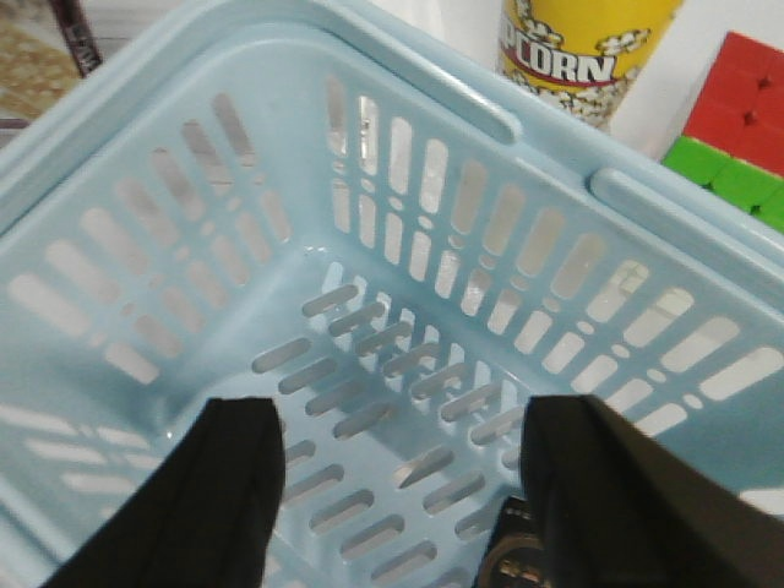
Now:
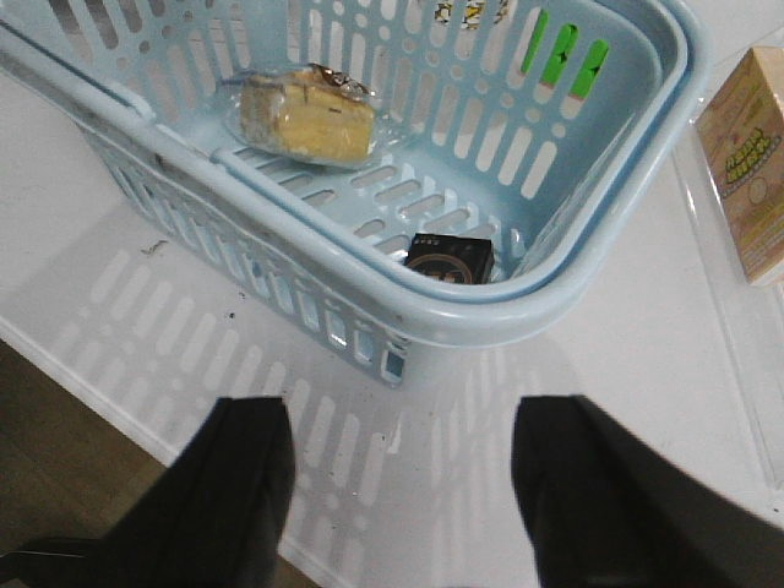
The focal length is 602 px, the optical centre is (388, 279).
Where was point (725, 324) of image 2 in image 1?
out of view
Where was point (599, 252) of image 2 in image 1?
out of view
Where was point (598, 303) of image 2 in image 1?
hidden
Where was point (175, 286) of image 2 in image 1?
hidden
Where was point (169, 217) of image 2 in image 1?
hidden
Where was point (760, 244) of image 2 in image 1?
out of view
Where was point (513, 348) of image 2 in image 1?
out of view
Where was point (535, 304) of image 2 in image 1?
out of view
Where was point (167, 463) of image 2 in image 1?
out of view
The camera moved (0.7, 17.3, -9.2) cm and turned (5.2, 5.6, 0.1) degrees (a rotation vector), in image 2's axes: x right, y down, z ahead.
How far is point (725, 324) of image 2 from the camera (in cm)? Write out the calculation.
In image 1: out of view, so can't triangulate
Depth: about 42.9 cm
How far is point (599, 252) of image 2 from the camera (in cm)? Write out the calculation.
In image 1: out of view, so can't triangulate
Depth: about 22.0 cm
